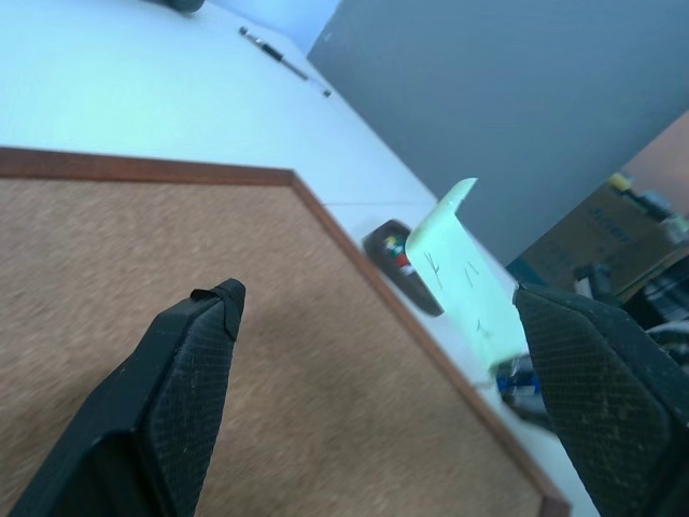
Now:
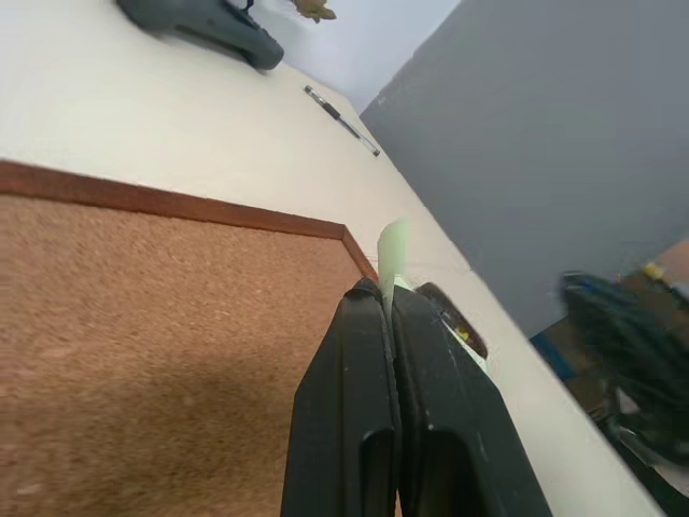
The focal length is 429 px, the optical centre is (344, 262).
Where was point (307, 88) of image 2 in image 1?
[242, 30]
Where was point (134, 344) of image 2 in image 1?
[43, 323]
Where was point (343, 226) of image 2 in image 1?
[292, 171]
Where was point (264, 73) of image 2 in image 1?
[189, 16]
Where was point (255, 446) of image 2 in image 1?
hidden
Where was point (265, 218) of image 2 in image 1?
[198, 170]
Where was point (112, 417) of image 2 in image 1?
[19, 407]
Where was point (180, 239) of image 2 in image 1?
[95, 203]
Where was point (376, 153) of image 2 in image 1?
[326, 93]
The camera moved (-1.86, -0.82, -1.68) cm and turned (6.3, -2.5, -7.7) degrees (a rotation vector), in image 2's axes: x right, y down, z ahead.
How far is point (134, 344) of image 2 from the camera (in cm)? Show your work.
Same point in image 1: (43, 323)
Lens distortion: small
With the camera's turn undone = (43, 323) rotated by (-6.3, 2.5, 7.7) degrees = (57, 330)
Disparity in x = 57 - 134 = -77 px
Pixels from centre = 57 - 344 = -287 px
Depth = (focal length * move right - pixels from centre * move ahead) / disparity = (429 * (-1.86) - (-287) * (-1.68)) / (-77) = (-797.94 - 482.16) / (-77) = -1280.1 / (-77) = 16.6 cm
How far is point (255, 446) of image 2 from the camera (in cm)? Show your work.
Same point in image 1: hidden, so can't triangulate
Estimated depth: about 17.0 cm
